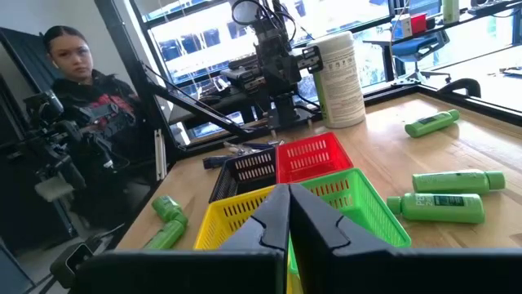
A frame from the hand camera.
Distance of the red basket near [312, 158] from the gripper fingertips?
16.4 in
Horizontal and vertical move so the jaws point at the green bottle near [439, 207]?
right: 7.4 in; down: 4.6 in
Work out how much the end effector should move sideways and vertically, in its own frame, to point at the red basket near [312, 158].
right: 3.1 in; down: 5.8 in
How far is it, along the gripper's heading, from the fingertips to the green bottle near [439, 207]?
6.4 in
